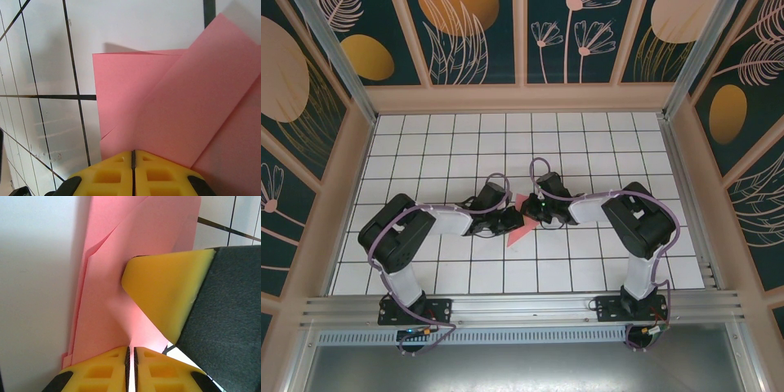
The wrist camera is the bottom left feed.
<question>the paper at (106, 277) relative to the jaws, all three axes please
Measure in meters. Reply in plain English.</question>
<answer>It needs 0.012 m left, 0.046 m up and 0.002 m forward.</answer>
